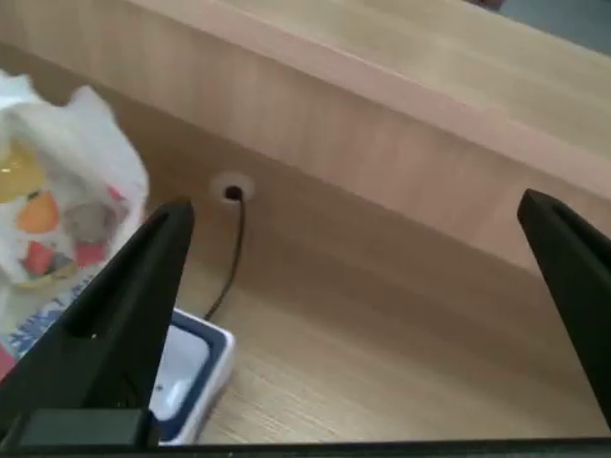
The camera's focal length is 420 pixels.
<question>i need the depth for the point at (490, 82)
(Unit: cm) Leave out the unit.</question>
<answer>34.1</answer>
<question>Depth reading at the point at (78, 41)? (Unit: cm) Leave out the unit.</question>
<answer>58.1</answer>
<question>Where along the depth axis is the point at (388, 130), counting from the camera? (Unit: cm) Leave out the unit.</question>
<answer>48.7</answer>
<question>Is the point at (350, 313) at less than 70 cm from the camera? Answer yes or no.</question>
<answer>Yes</answer>
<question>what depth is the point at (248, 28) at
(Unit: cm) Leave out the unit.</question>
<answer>32.3</answer>
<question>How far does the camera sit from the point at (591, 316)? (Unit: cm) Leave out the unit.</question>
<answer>8.9</answer>
